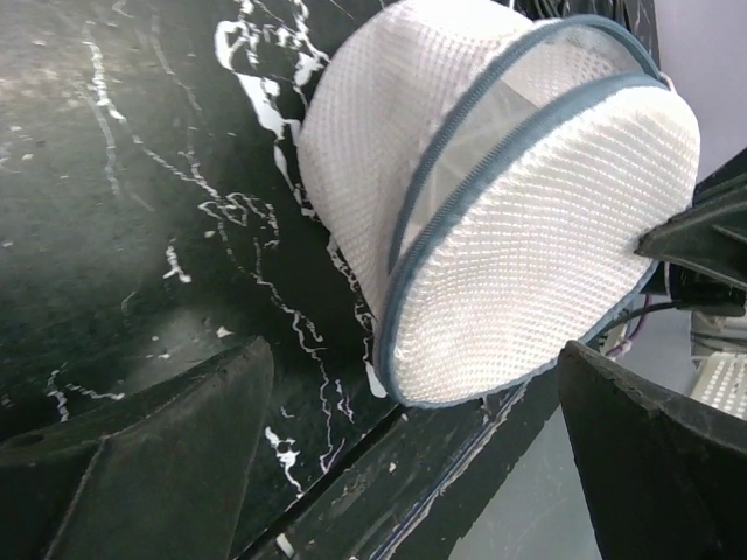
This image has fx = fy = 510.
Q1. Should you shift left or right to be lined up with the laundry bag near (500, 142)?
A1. Right

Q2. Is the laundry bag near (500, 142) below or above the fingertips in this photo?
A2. Above

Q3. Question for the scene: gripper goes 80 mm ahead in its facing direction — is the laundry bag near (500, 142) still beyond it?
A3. No

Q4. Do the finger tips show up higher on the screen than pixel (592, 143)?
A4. No

